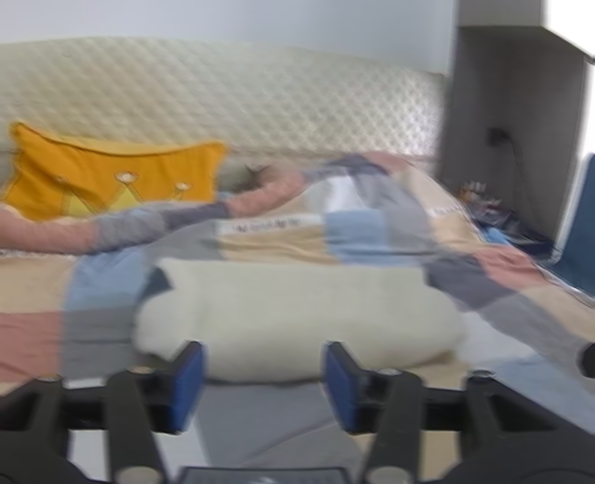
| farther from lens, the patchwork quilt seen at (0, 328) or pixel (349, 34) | Pixel (349, 34) |
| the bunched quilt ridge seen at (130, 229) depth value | 88.8 cm |
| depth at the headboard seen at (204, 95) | 127.7 cm |
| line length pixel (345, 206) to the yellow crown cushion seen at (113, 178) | 63.7 cm |
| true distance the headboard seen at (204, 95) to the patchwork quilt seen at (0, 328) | 96.8 cm |
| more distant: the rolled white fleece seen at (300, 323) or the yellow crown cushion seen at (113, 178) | The yellow crown cushion |
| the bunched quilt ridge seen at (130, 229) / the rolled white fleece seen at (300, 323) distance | 50.8 cm |
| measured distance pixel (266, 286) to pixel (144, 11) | 110.7 cm |
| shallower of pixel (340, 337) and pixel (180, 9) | Pixel (340, 337) |
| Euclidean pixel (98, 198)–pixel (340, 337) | 77.7 cm |
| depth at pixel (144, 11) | 120.7 cm |
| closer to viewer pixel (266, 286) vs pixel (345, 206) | Pixel (266, 286) |
